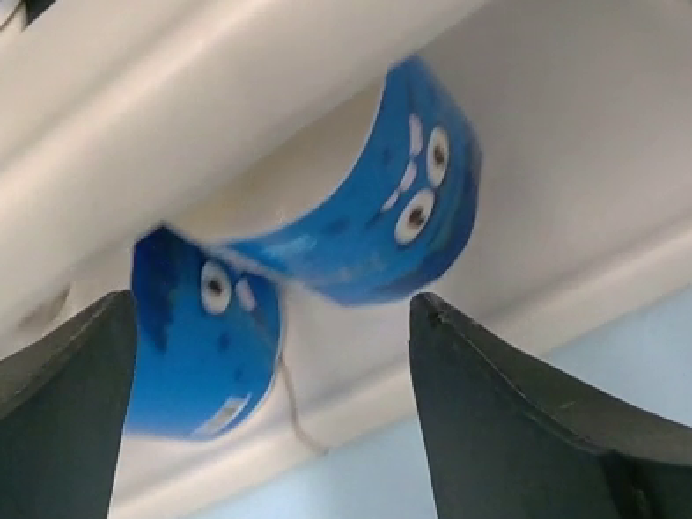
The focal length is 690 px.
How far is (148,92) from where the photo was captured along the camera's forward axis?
0.377 ft

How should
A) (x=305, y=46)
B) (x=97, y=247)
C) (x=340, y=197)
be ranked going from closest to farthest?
(x=305, y=46) < (x=97, y=247) < (x=340, y=197)

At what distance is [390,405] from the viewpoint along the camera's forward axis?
305 mm

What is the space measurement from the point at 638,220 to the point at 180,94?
8.13 inches

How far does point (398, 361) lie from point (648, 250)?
0.106m

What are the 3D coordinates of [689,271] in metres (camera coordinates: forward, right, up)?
(0.264, 0.125, -0.004)

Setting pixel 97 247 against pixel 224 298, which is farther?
pixel 224 298

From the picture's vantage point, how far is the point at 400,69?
233 mm

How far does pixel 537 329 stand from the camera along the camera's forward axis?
0.922ft

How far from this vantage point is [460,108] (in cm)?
32.1

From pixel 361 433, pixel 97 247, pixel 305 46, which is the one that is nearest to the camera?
pixel 305 46

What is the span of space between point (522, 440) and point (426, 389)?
2.02 inches

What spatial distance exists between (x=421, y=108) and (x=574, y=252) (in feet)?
0.280

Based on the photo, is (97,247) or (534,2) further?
(534,2)

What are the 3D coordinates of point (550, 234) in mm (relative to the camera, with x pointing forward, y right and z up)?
(284, 81, 10)

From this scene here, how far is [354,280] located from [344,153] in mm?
71

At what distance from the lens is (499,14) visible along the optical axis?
32.4cm

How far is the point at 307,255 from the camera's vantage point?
0.811 feet

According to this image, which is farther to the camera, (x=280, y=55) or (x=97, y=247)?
(x=97, y=247)

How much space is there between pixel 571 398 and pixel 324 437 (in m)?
0.235

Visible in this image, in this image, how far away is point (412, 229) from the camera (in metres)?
0.264

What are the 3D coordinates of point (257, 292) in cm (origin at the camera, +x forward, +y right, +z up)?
(32.1, -4.2, -1.5)

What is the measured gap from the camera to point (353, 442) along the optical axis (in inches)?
12.77
